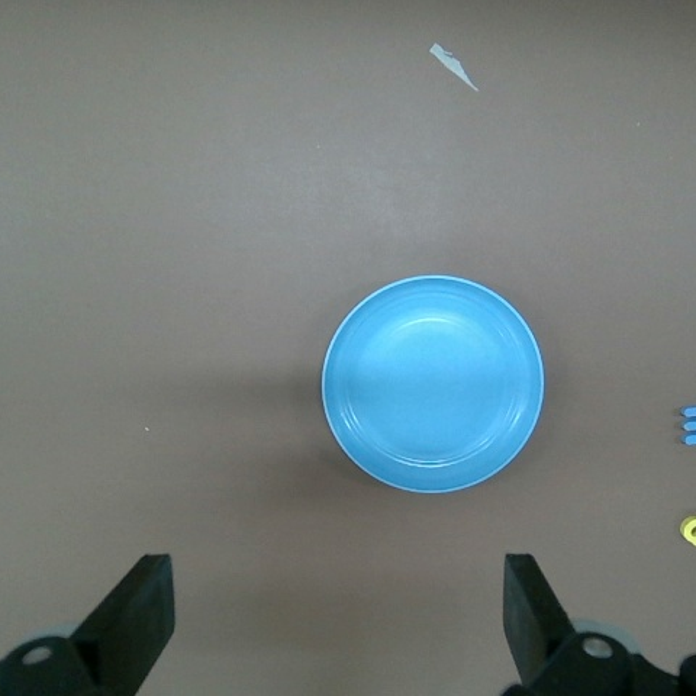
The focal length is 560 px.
alignment move for the blue plate at (434, 380)?

For the TCP to aim directly at the blue plate at (434, 380), the required in-plane correction is 2.5 inches to the right and 0.3 inches up.

